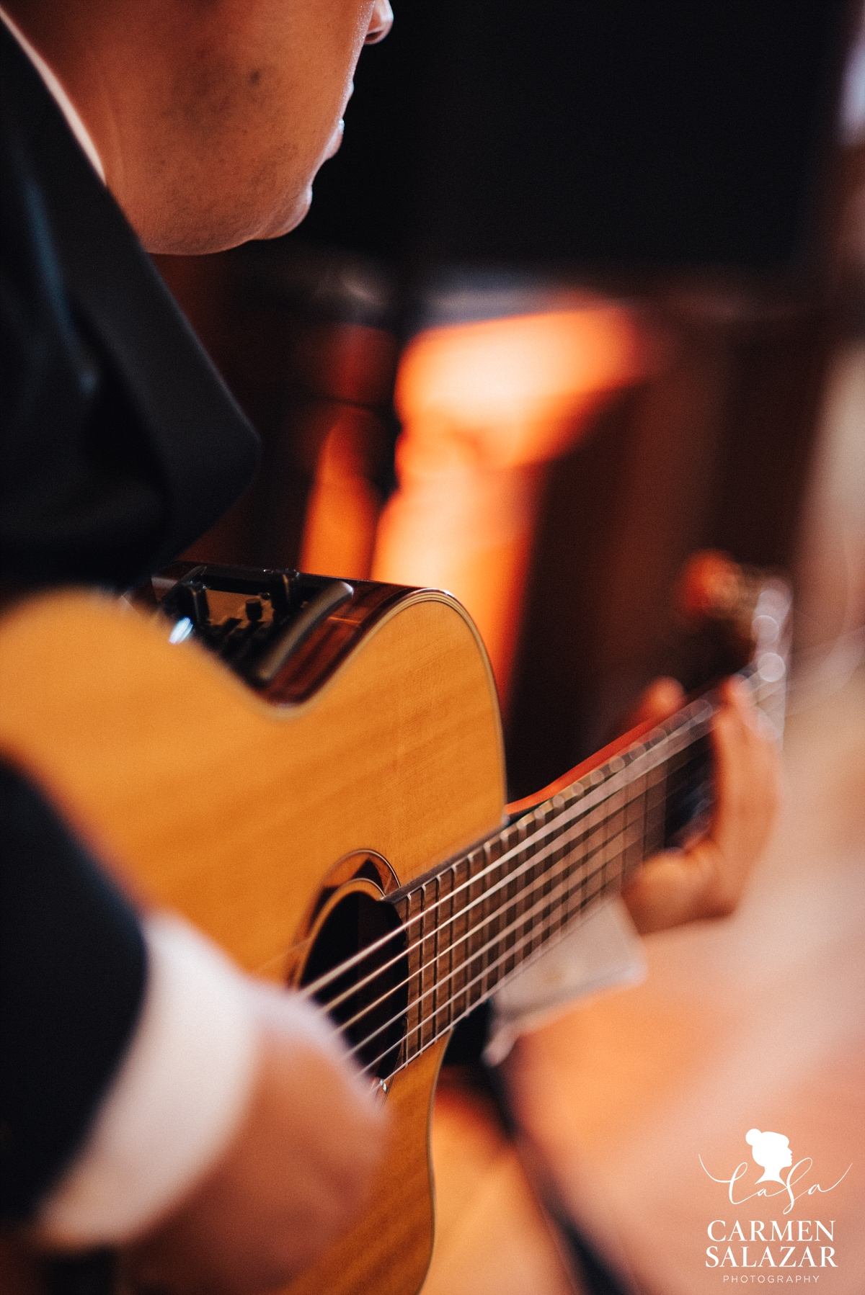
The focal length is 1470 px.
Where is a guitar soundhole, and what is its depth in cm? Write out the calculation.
Position in the image: (365, 979)
Edges: (350, 891), (379, 1077)
Size in pixels = √((379 − 350)² + (1077 − 891)²) = 188 px
True size ≈ 10.0 cm
Distance from the camera = focal length × true size / size in pixels = 1470 × 10.0 / 188 = 78.2 cm
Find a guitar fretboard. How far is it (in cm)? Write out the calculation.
Position in the image: (527, 887)
Edges: (348, 1035), (780, 681)
Size in pixels = √((780 − 348)² + (1035 − 681)²) = 559 px
True size ≈ 34.2 cm
Distance from the camera = focal length × true size / size in pixels = 1470 × 34.2 / 559 = 89.9 cm
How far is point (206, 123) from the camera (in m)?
0.758
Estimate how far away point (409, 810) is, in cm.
79.4
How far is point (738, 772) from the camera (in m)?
1.161
